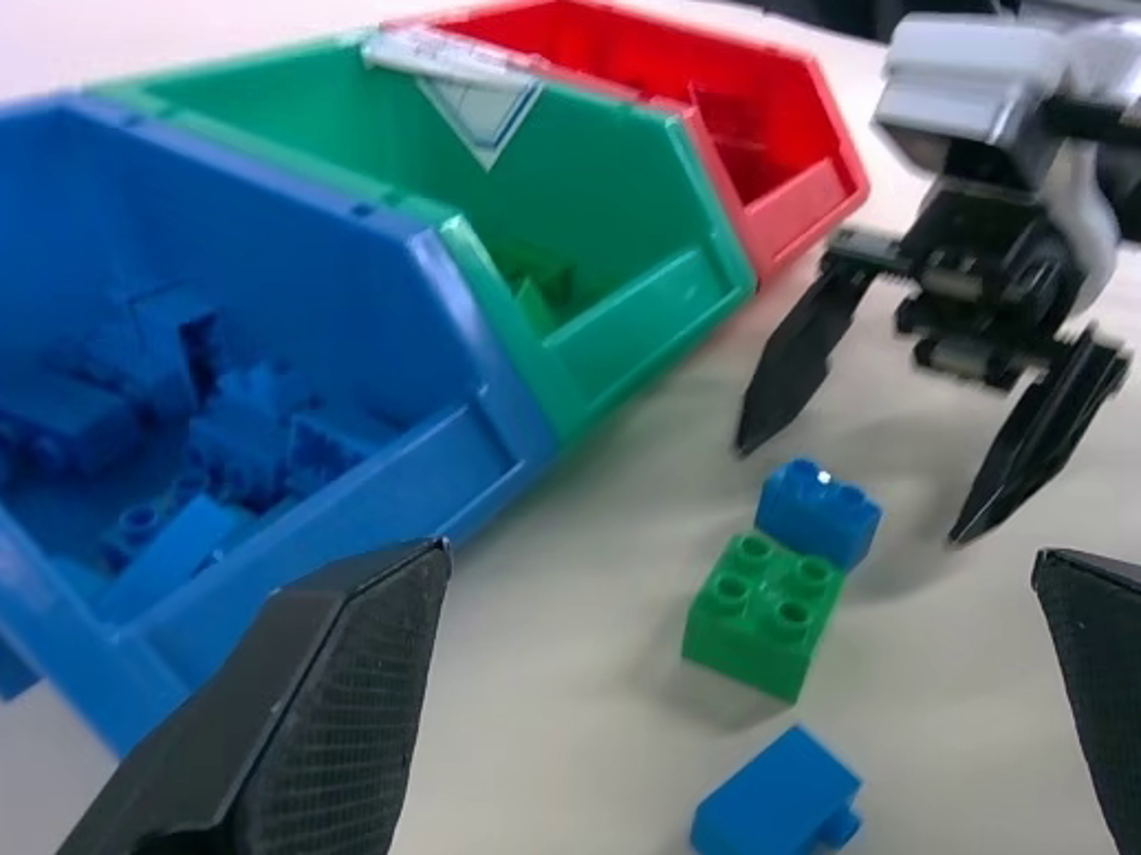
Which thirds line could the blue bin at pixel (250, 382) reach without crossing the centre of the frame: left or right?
left
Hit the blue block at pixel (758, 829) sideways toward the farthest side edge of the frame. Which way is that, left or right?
left
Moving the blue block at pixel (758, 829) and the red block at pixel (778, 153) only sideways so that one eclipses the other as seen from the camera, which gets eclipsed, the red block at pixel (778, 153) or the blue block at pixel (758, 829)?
the red block
